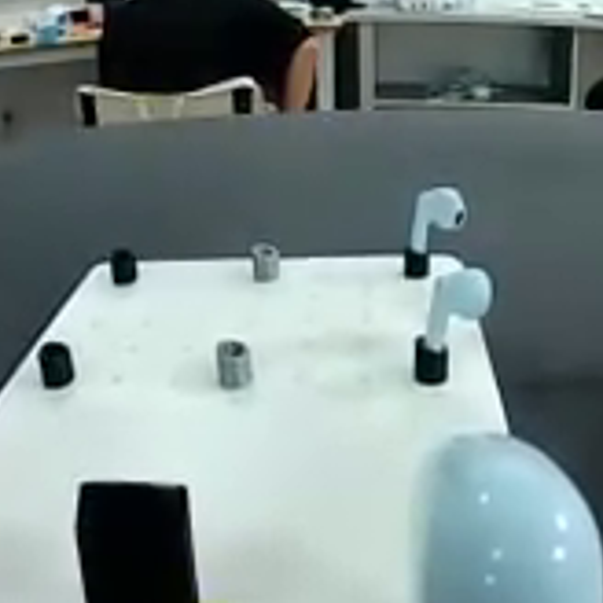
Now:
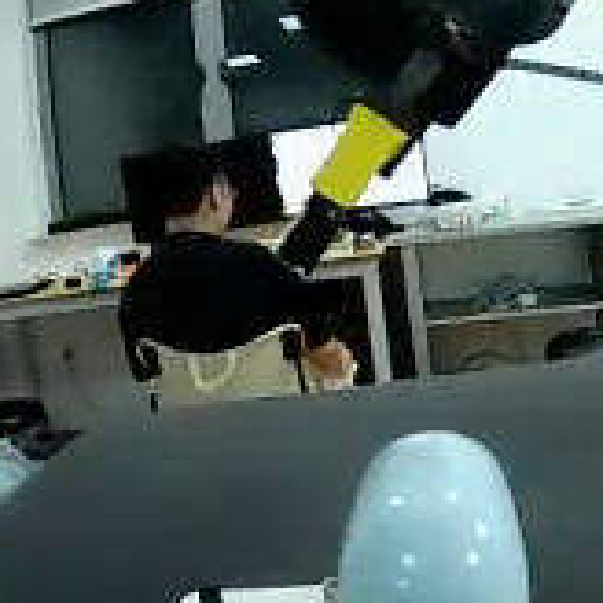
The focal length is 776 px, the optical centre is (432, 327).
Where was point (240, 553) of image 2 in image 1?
[165, 236]
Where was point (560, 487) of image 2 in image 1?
[521, 206]
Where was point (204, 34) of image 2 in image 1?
out of view
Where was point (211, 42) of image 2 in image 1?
out of view
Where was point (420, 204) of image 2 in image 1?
out of view
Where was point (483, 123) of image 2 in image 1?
out of view
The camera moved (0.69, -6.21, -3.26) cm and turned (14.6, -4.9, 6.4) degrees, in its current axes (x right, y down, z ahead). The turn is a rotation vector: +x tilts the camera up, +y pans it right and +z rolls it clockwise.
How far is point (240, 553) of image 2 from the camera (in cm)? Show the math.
Match in image 1: (165, 236)
Lens distortion: too large to triangulate
Depth by eye ≈ 40.9 cm
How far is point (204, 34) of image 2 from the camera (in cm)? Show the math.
Match in image 1: out of view, so can't triangulate
Depth by eye ≈ 293.6 cm
